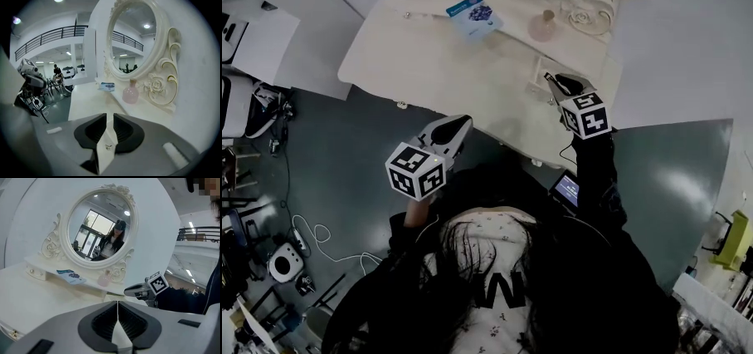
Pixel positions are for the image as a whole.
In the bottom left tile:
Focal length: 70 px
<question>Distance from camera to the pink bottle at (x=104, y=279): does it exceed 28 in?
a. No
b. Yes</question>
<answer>a.</answer>
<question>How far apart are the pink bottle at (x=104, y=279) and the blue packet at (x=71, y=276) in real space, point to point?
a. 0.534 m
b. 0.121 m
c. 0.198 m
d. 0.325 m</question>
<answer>c.</answer>
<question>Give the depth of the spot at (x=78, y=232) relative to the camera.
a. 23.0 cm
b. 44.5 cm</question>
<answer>b.</answer>
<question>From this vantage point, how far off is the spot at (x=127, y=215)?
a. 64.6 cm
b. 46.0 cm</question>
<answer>b.</answer>
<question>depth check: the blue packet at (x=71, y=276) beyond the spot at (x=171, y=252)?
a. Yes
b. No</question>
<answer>b.</answer>
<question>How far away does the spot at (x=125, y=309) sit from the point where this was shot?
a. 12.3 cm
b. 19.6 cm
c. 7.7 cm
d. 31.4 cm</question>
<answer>c.</answer>
